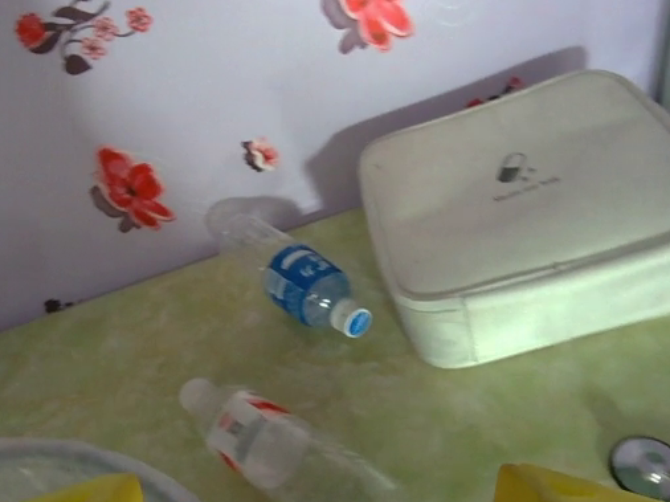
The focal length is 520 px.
Query: 10 centimeters forward along the gripper axis — would that still leave it short of the white box at (543, 212)?
Result: Yes.
Query: What left-right shift would put the TCP in line with the blue-label bottle at (305, 285), in centimeters?
Result: 0.5 to the left
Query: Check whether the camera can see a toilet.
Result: No.
Query: Give a pixel on a red-label bottle, and its distance along the optical axis in centimeters.
Result: (285, 457), 40.0 centimeters
